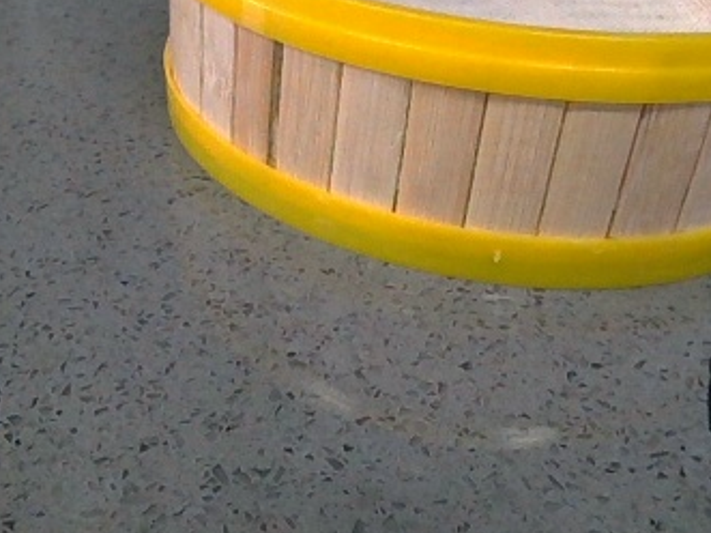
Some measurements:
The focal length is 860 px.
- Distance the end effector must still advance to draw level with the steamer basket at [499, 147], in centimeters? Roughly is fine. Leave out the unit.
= 11
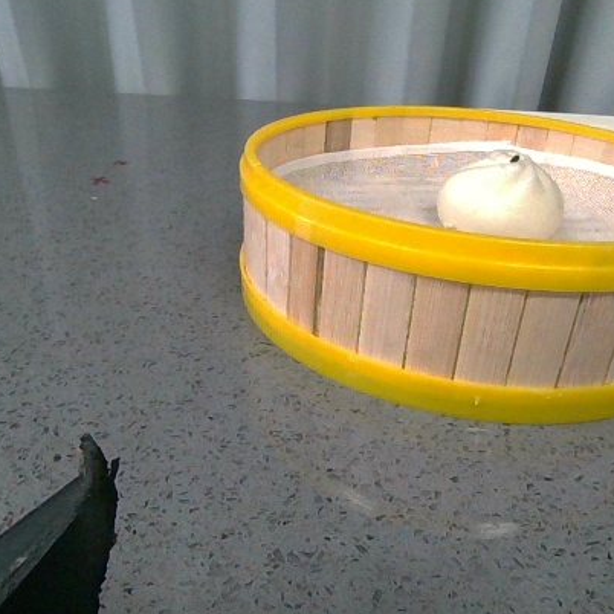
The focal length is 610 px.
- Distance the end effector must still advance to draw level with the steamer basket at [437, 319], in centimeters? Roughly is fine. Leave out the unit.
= 11
